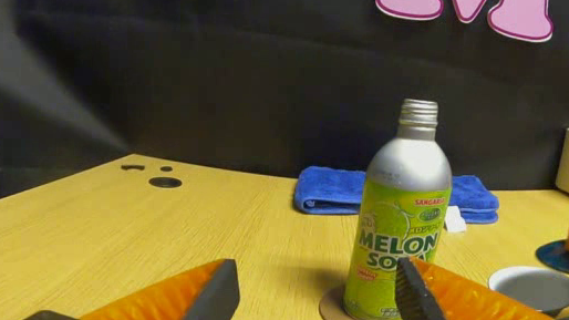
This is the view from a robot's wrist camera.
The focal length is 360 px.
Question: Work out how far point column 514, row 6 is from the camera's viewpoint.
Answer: about 46.6 cm

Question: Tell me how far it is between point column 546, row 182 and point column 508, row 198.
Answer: about 14.1 cm

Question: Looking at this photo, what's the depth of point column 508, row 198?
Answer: about 57.3 cm

